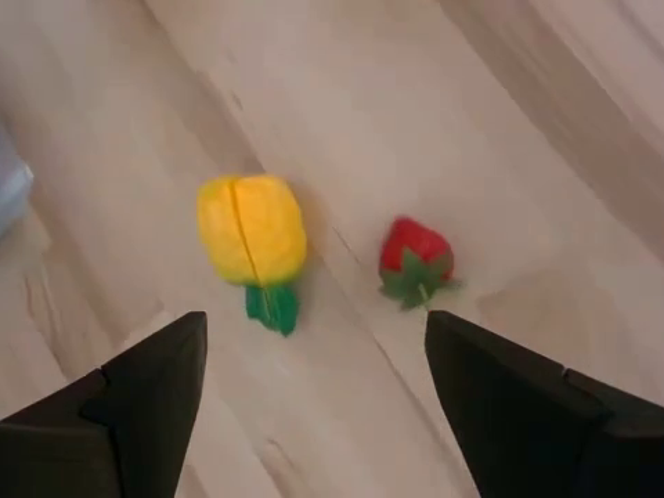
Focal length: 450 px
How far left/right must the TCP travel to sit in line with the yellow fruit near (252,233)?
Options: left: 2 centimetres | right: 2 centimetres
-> left: 2 centimetres
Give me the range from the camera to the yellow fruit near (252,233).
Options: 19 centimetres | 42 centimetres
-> 19 centimetres
